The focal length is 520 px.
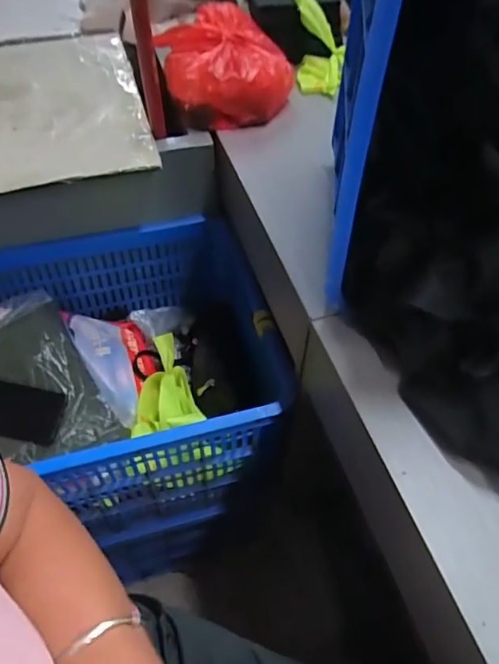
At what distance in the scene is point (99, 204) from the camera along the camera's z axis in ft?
2.617

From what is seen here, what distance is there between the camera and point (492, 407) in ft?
1.547

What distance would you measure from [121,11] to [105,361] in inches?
26.00

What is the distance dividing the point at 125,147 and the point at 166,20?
1.494 feet

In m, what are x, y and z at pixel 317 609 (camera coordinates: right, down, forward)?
(0.114, 0.464, 0.871)

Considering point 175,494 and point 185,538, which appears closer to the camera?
point 175,494

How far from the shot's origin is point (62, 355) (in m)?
0.830

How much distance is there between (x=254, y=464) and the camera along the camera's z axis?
2.725 ft

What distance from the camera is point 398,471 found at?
48.4 cm

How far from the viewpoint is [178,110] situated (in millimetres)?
845

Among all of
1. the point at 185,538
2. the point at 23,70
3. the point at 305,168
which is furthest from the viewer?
the point at 185,538

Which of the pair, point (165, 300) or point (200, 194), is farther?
point (165, 300)

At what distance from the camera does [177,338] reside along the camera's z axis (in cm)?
103.1

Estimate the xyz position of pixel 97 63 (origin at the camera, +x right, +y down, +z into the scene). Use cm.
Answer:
(-26.8, -47.2, 91.6)

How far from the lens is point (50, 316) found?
855mm

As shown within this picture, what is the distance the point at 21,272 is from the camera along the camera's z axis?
0.872m

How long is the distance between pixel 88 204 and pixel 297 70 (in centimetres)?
43.9

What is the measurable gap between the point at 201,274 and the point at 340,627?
0.657 m

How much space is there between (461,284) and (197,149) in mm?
493

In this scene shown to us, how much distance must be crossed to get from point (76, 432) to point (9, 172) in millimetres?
382

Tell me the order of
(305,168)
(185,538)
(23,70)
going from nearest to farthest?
(305,168)
(23,70)
(185,538)

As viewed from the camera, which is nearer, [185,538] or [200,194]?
[200,194]

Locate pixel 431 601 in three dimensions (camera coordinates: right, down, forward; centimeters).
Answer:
(19.8, 29.3, 56.8)
